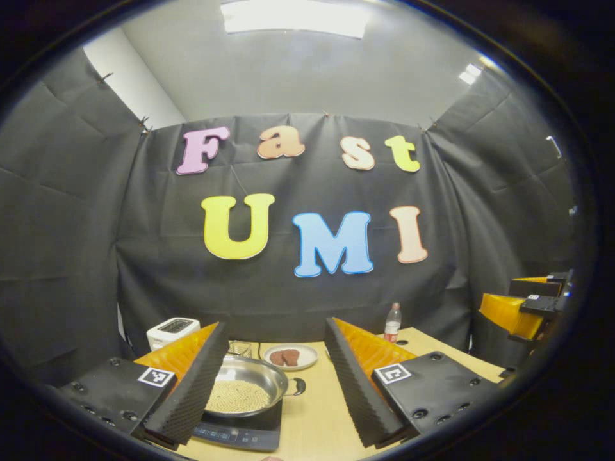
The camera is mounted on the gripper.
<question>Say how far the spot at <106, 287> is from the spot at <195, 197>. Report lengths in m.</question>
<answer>Around 0.713 metres.</answer>
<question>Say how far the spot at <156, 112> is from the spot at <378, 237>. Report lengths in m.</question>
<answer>Around 2.655 metres.</answer>
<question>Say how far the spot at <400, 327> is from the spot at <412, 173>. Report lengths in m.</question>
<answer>Around 0.978 metres.</answer>
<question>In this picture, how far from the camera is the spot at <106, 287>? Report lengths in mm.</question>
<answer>Depth: 582 millimetres.</answer>
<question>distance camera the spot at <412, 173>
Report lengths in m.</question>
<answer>1.090 metres, roughly.</answer>
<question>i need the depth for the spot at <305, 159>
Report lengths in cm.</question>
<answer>I'd say 103.2 centimetres.</answer>
